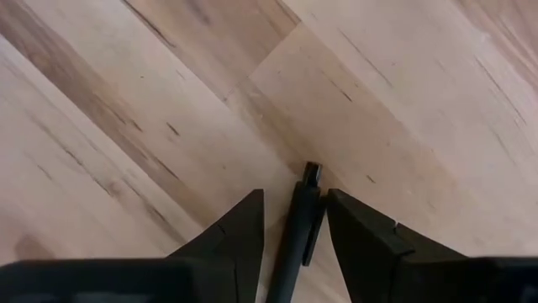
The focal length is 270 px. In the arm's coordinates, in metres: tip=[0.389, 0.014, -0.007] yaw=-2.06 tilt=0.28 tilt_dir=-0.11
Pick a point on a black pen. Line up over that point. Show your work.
Black pen: at (294, 240)
Going straight down, the gripper lands at: (300, 198)
Offset right in the image ≈ -0.002 m
Offset up in the image ≈ -0.016 m
Image right, in the arm's axes = (cos(yaw), sin(yaw)) = (cos(-2.06), sin(-2.06)) = (-0.470, -0.883)
Image up, in the arm's axes = (-sin(yaw), cos(yaw)) = (0.883, -0.470)
Move = offset right × image right + offset up × image up = -0.002 × (-0.470, -0.883) + (-0.016) × (0.883, -0.470) = (-0.013, 0.009) m
New position = tip + move = (0.389, 0.014) + (-0.013, 0.009) = (0.376, 0.023) m
Length of the move = √((-0.013)² + 0.009²) = 0.016 m
Lined up before moving (within 0.02 m)? 0.016 < 0.02, so yes
